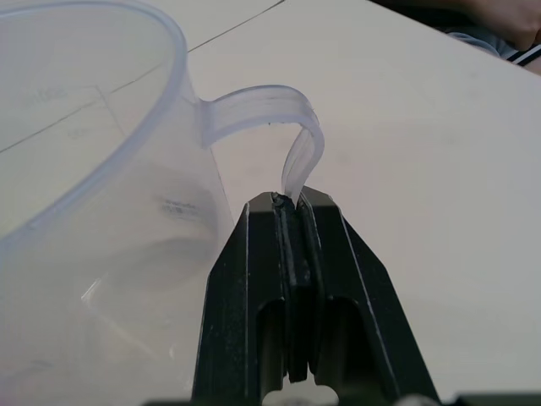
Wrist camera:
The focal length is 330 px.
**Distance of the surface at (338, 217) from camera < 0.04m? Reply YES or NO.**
NO.

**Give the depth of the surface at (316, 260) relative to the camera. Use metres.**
About 0.06m.

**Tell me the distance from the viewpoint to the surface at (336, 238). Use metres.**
About 0.07m.

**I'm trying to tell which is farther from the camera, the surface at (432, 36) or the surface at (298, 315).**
The surface at (432, 36).

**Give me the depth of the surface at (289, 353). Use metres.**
About 0.06m.

